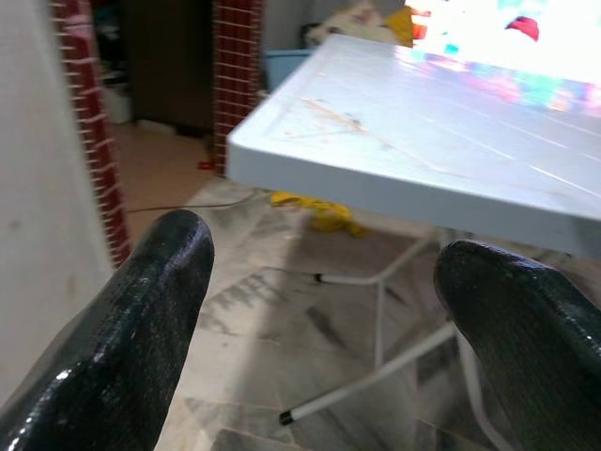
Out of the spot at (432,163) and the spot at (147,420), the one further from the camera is the spot at (432,163).
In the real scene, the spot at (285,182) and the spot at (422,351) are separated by 57.2 centimetres, point to point.
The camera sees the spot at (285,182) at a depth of 39.2 centimetres.
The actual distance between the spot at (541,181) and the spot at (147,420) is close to 44.0 centimetres.
